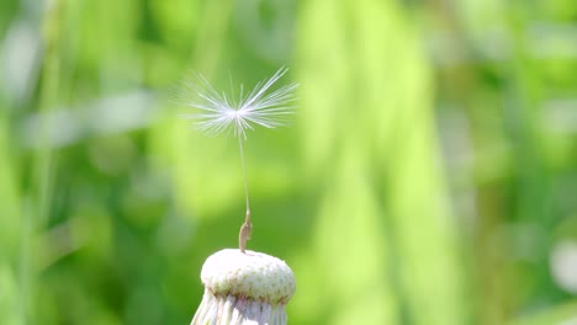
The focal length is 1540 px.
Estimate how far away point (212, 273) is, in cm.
10.7
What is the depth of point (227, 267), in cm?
10.6
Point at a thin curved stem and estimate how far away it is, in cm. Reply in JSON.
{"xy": [244, 177], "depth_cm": 11.7}
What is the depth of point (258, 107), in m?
0.129
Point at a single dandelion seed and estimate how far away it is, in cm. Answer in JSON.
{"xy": [242, 120], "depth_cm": 12.8}
